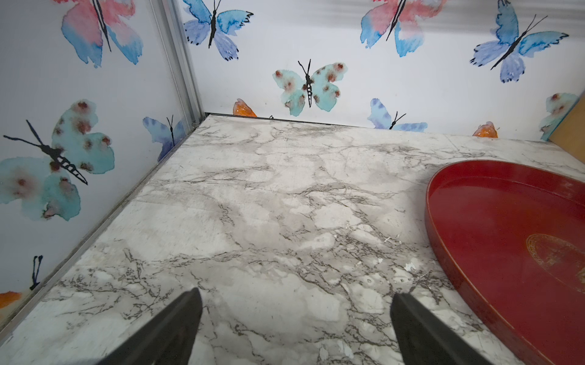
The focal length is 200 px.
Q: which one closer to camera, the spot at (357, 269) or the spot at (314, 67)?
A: spot at (357, 269)
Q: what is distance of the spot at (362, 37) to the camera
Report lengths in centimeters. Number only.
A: 39
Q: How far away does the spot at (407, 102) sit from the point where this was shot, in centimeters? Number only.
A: 44
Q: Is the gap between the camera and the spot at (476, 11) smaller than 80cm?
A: yes
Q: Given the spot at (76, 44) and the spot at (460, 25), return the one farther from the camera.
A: spot at (460, 25)
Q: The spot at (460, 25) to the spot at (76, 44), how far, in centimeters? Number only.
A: 59
